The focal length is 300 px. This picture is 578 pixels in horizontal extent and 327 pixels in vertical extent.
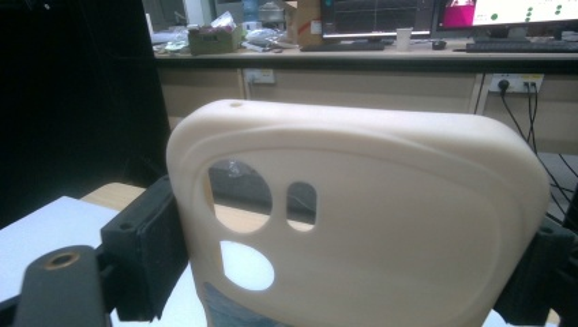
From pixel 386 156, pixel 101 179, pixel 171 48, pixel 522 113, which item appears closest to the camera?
pixel 386 156

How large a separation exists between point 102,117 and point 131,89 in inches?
8.89

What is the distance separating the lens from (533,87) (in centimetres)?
119.1

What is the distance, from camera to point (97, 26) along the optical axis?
4.075 ft

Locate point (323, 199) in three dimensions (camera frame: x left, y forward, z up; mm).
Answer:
(-8, 67, -8)

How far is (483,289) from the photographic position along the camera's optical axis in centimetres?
6.6

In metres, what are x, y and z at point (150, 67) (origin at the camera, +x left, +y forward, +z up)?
(0.605, 1.291, 0.422)

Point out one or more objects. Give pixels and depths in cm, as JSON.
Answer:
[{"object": "case", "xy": [381, 225], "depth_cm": 6.6}]

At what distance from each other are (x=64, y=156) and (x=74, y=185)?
145mm

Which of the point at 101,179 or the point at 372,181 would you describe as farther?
the point at 101,179

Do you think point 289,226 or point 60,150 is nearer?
point 289,226

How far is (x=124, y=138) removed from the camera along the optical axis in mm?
1455

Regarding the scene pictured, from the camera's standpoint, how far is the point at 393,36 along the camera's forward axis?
1686 millimetres

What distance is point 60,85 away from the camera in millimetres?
1229

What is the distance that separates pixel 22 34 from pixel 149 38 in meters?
0.43

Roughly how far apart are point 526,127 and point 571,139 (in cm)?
17.6

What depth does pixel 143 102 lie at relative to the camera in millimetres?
1385

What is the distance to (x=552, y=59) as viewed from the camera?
93.2 centimetres
